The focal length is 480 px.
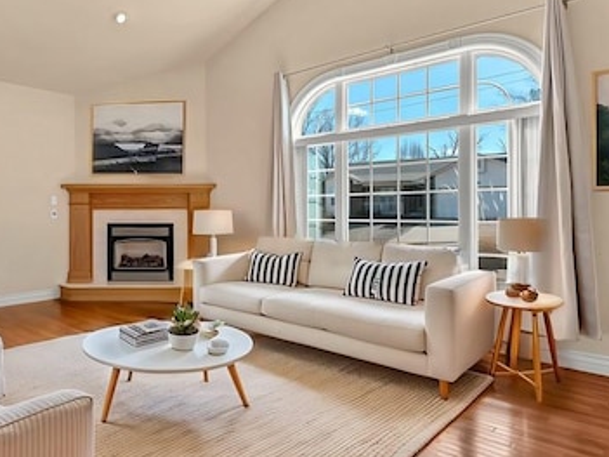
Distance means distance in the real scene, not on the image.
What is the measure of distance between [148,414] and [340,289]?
199 cm

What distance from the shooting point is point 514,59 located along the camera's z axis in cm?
394

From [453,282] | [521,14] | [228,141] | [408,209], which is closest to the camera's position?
[453,282]

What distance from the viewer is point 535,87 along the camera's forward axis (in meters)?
3.86

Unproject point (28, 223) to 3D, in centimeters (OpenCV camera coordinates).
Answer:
(-329, -6, 516)

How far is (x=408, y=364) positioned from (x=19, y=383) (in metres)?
2.48

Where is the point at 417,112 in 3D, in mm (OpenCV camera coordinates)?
(939, -1031, 4407)

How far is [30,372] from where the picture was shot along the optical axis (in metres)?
3.04

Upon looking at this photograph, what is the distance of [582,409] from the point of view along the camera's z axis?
3084 millimetres

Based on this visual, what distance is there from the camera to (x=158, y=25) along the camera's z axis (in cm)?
463

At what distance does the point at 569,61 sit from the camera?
356cm

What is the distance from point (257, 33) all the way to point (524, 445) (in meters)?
4.44

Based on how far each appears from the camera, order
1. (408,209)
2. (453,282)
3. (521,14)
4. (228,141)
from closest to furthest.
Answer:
(453,282), (521,14), (408,209), (228,141)

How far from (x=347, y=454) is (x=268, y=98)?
148 inches

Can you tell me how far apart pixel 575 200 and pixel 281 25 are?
10.4 ft

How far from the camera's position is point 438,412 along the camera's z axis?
2.86 meters

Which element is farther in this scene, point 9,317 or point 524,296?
point 9,317

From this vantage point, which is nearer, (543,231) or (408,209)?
(543,231)

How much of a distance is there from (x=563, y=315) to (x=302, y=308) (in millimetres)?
1717

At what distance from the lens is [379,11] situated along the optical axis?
4.41 metres

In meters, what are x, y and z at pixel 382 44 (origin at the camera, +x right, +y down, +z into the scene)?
(0.65, -1.65, 4.40)

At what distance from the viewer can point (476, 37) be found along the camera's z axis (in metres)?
3.97

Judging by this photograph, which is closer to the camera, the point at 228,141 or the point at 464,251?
the point at 464,251
